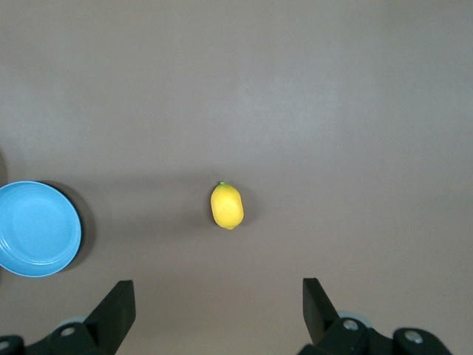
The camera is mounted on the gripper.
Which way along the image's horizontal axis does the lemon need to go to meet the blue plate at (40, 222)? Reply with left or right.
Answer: Left
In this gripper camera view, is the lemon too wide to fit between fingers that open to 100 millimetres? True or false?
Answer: False
